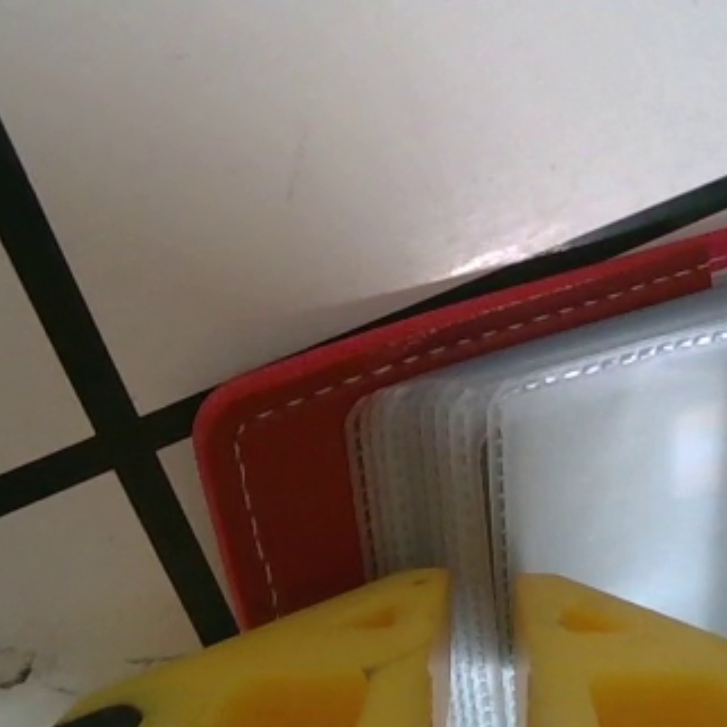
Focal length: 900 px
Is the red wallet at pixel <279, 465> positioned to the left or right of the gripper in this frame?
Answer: Left.
